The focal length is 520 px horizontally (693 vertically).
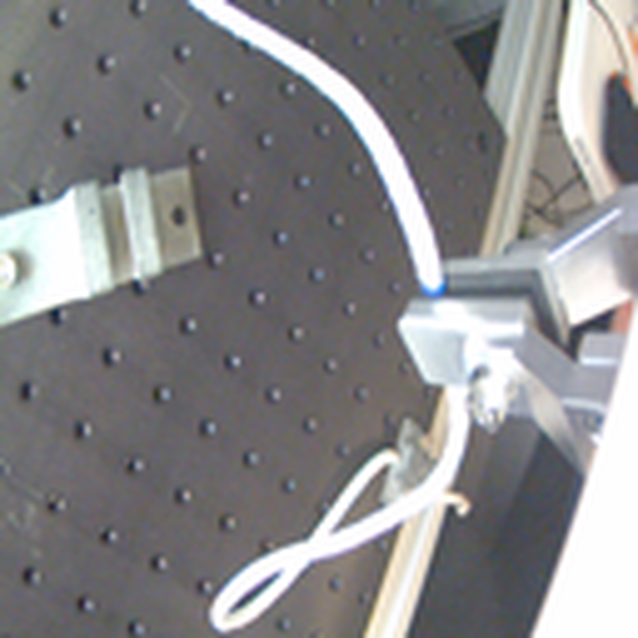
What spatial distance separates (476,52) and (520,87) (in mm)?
332

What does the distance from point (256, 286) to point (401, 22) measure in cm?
15.6

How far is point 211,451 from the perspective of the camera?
225 millimetres

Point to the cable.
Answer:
[376, 132]

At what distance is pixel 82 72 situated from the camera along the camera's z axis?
0.612ft

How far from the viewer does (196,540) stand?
0.221 metres

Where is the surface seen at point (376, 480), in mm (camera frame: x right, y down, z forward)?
(35, 68, 286)

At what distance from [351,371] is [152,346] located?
0.108m

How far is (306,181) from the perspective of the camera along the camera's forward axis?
0.253 metres

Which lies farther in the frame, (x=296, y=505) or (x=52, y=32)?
(x=296, y=505)

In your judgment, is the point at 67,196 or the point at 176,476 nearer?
the point at 67,196

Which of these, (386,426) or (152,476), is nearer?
(152,476)

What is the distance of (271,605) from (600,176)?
459 mm

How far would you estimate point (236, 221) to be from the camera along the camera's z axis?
0.757 ft

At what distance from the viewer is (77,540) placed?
0.618ft

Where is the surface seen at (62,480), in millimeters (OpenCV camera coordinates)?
(-98, 48, 185)

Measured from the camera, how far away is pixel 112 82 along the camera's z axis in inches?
7.64

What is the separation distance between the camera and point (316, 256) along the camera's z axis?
258 mm
